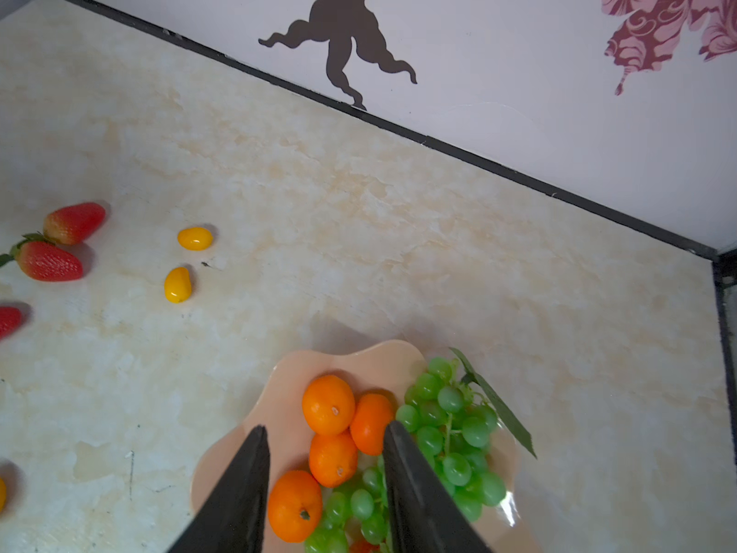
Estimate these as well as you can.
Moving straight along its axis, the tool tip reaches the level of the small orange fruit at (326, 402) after 0.114 metres.
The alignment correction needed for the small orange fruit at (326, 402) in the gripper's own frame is 0.002 metres to the left and 0.112 metres down.
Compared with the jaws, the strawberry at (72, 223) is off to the left.
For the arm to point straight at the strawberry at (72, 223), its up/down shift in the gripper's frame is 0.023 metres down.
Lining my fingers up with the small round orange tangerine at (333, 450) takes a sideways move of 0.004 metres to the right.
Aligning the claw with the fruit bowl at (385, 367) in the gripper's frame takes 0.049 metres to the right and 0.106 metres down.
